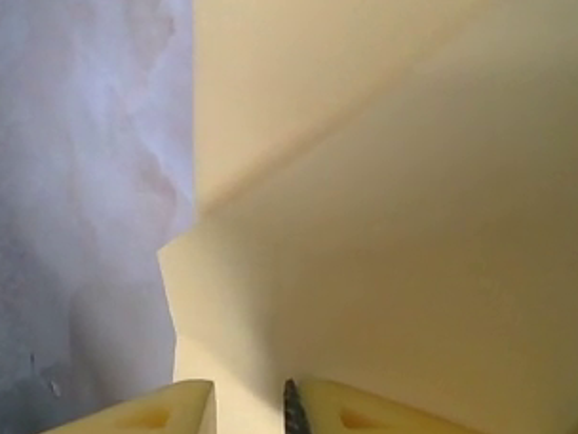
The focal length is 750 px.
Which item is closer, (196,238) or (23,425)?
(196,238)

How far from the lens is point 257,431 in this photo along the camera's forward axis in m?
0.110

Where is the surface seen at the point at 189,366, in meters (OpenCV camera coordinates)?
(-0.016, 0.023, 0.121)

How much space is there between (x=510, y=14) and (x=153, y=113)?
64 millimetres

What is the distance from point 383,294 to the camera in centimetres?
8.6

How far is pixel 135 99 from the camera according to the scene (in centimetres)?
11.8

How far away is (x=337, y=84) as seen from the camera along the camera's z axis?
8.3cm

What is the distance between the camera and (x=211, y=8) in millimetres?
95

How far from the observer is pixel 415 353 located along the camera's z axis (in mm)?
85

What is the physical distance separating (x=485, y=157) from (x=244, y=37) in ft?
0.117

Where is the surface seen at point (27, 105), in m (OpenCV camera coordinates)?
(-0.053, -0.022, 0.146)

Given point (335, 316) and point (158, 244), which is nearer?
point (335, 316)

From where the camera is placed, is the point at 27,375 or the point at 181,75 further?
the point at 27,375

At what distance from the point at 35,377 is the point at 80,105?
0.250ft

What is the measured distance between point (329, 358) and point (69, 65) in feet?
0.236

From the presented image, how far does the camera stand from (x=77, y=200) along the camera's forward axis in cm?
14.1

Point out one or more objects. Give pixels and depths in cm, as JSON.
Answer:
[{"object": "creased paper", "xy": [462, 50], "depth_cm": 7.1}]

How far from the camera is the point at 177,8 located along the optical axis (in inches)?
4.12
